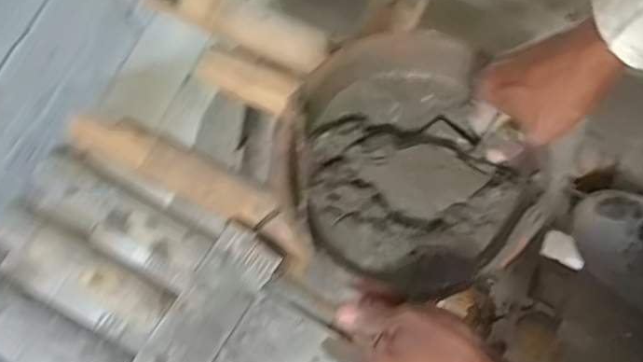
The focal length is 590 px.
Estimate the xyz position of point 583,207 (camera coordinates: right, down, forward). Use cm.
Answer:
(27.6, 2.8, 62.1)

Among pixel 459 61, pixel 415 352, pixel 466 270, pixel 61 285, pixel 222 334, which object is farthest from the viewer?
pixel 61 285

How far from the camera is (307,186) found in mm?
551

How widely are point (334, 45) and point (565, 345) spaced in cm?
43.4

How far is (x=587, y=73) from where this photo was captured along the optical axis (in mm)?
409

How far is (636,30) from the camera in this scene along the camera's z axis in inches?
14.70

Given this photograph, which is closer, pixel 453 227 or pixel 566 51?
pixel 566 51

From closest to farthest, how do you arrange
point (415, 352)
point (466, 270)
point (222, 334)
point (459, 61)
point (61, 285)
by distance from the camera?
point (415, 352) → point (466, 270) → point (459, 61) → point (222, 334) → point (61, 285)

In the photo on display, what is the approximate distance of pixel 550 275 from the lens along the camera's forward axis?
2.148 feet

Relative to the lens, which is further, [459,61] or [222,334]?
[222,334]

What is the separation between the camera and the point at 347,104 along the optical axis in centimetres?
59.8

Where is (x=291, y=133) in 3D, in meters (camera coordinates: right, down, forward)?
(-0.027, -0.042, 0.523)

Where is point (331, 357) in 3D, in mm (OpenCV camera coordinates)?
(10, 188, 630)

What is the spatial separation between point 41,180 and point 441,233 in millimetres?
483

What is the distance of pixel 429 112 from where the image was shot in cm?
59.2

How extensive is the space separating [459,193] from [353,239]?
4.17 inches

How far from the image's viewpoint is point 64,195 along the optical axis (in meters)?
0.700

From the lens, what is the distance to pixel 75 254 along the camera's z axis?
698 mm

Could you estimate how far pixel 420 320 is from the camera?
42.6cm

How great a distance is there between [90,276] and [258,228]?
19.4 centimetres

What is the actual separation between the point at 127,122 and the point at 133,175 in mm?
69

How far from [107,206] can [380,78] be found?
1.140ft

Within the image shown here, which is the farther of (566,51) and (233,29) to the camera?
(233,29)
